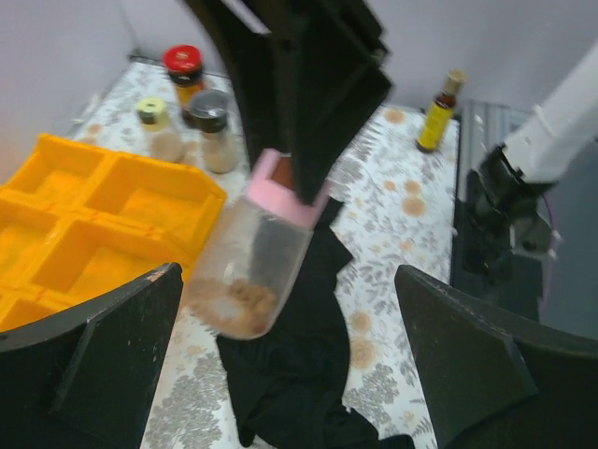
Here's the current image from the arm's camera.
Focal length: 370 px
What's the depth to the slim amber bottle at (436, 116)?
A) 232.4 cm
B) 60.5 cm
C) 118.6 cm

B)

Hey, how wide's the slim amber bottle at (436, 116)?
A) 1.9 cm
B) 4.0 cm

B)

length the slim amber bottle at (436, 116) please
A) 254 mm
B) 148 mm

B)

